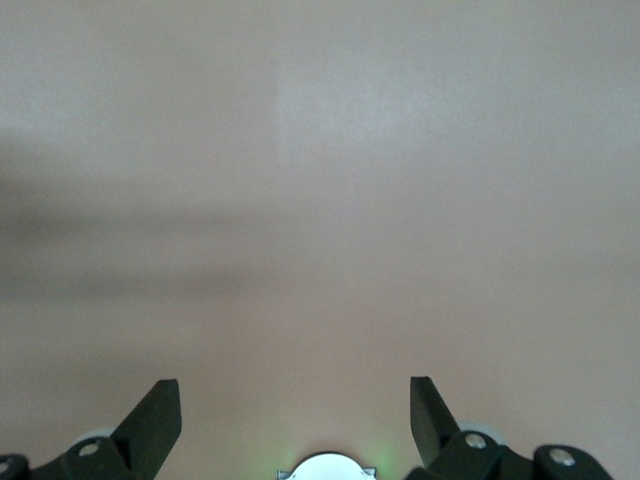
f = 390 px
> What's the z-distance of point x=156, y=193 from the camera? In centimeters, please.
59.5 centimeters.
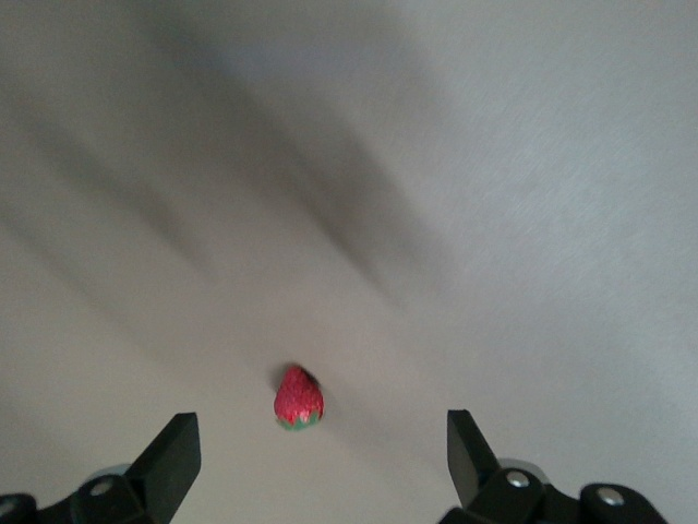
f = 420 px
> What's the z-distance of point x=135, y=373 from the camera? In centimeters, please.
28.4 centimeters.
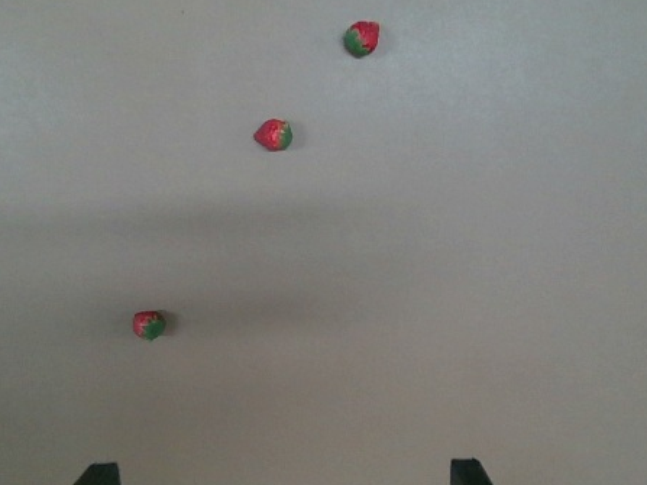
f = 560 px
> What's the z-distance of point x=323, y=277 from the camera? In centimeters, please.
61.5 centimeters.
